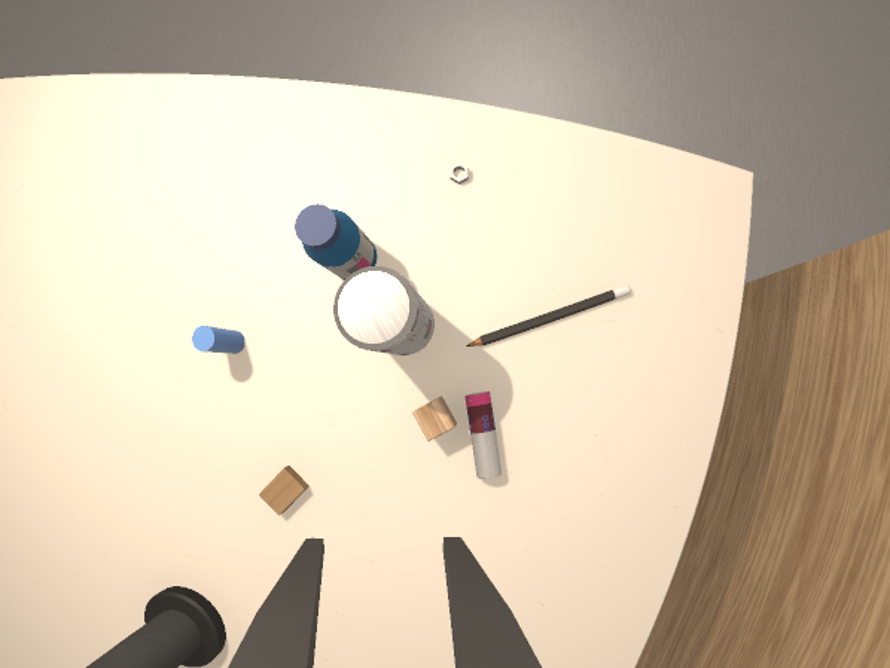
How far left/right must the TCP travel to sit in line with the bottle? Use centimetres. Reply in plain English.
Roughly 3.3 cm left.
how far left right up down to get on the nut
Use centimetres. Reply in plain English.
It needs 6.8 cm right and 5.8 cm up.
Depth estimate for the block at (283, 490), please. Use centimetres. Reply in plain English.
It's roughly 44.9 cm from the lens.
